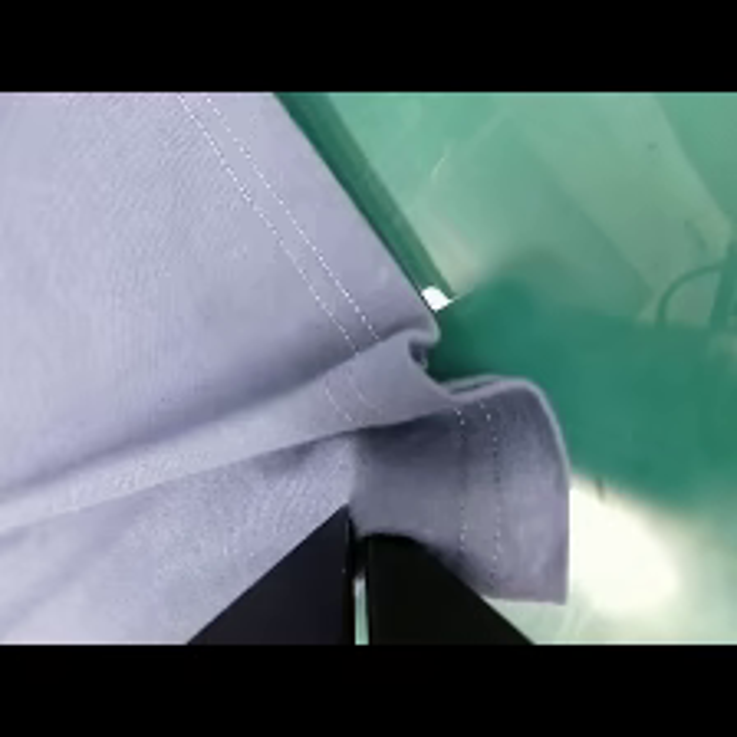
**What's the camera depth reading for the point at (x=324, y=551)? Roughly is fine.**
14 cm

**Range to the point at (x=419, y=574)? Roughly is fine.**
13 cm

**Let me know whether the point at (x=426, y=607) is farther from the camera than 20 cm.**
no

**does the point at (x=426, y=577) sit further than 8 cm away from the lens**
yes

**depth of the point at (x=452, y=284)
Roughly is fine.**
17 cm

**Next, the distance between the point at (x=452, y=284) and the point at (x=426, y=607). Roughly is fine.**
8 cm

**Is the point at (x=396, y=574) more distant from the camera than 9.8 cm?**
yes

